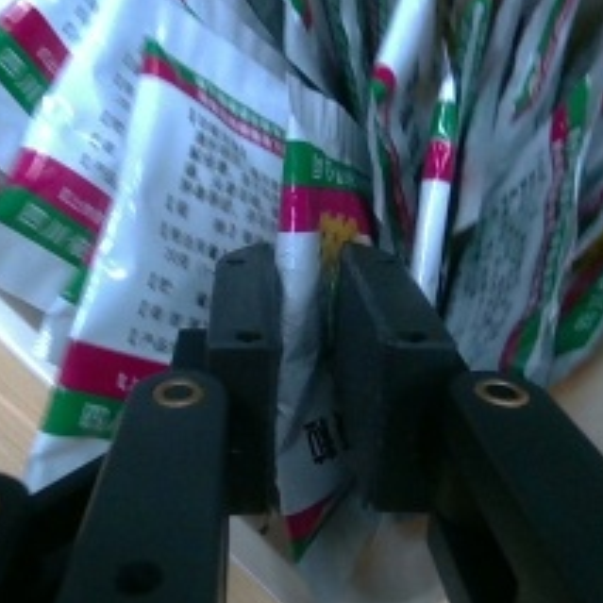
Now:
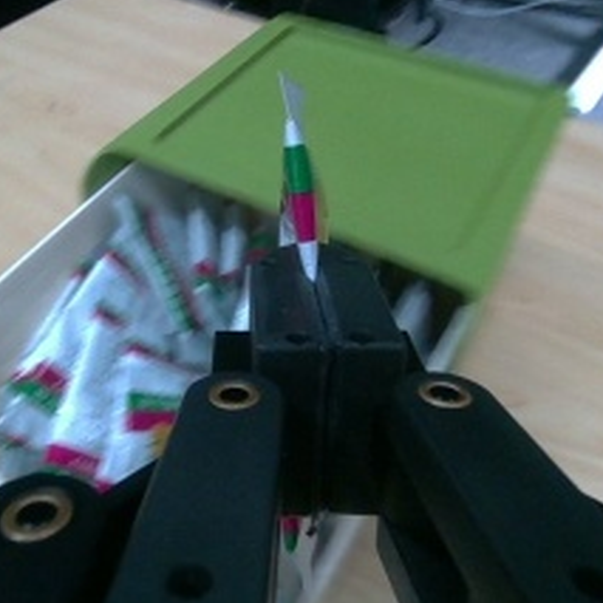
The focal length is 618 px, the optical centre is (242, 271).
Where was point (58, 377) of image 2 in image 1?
[46, 42]
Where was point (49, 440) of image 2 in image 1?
[23, 154]
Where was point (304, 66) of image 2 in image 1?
out of view
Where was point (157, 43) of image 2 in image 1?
out of view
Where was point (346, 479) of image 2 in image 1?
on the gripper
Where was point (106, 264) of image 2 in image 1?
out of view
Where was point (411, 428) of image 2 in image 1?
on the gripper
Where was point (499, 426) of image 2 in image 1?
on the gripper
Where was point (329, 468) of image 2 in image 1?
on the gripper
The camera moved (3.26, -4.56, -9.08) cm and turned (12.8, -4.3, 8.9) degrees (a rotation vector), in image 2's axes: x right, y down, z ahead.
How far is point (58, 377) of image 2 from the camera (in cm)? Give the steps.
Same point in image 1: (46, 42)
Lens distortion: small
With the camera's turn undone = (46, 42) rotated by (-12.8, 4.3, -8.9) degrees = (84, 219)
Parallax in y = 219 − 377 = -158 px
Pixels from centre = 219 − 271 = -52 px
Depth = (focal length × move down − pixels from centre × move ahead) ÷ parallax = (618 × (-4.56) − (-52) × (-9.08)) ÷ (-158) = (-2818.08 − 472.16) ÷ (-158) = -3290.24 ÷ (-158) = 20.8 cm
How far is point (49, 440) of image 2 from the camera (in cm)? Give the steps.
Same point in image 1: (23, 154)
Lens distortion: small
With the camera's turn undone = (23, 154) rotated by (-12.8, 4.3, -8.9) degrees = (72, 324)
Parallax in y = 324 − 440 = -116 px
Pixels from centre = 324 − 271 = 53 px
Depth = (focal length × move down − pixels from centre × move ahead) ÷ parallax = (618 × (-4.56) − 53 × (-9.08)) ÷ (-116) = (-2818.08 − (-481.24)) ÷ (-116) = -2336.84 ÷ (-116) = 20.1 cm
